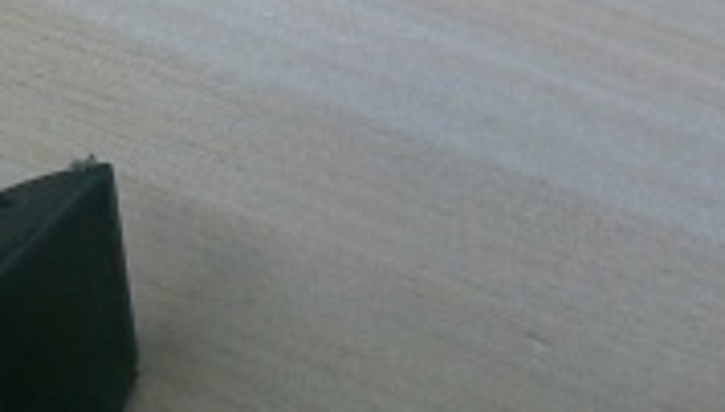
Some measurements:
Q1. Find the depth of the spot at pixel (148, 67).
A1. 11.7 centimeters

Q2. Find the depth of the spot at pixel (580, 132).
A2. 10.6 centimeters

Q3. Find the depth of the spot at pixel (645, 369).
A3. 9.4 centimeters

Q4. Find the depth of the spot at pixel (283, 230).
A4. 10.6 centimeters

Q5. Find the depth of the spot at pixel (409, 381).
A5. 9.7 centimeters

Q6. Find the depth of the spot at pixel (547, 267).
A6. 10.0 centimeters

